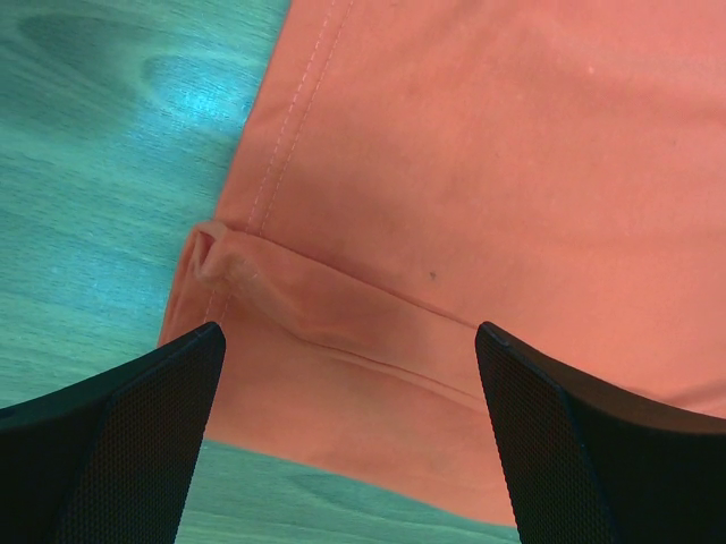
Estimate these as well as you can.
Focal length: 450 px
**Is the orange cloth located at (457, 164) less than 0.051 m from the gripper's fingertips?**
No

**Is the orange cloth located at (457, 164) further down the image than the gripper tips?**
No

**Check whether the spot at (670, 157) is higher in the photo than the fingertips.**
Yes

